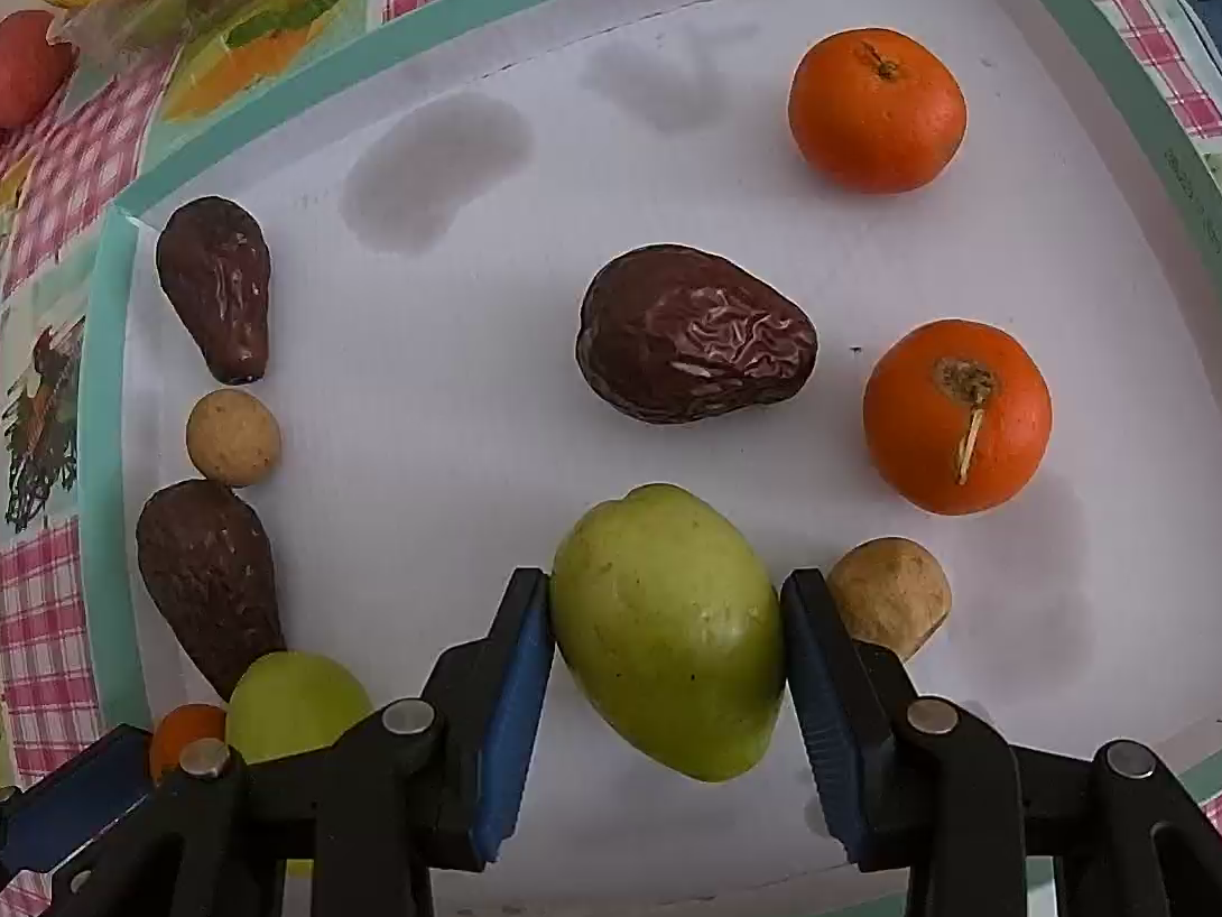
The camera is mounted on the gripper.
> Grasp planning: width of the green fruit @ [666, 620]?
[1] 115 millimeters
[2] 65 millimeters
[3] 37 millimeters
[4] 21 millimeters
3
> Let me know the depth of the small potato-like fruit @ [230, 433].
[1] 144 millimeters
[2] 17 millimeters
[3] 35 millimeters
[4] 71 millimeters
1
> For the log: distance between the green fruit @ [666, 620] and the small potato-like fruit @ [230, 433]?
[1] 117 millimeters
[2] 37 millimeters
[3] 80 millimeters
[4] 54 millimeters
1
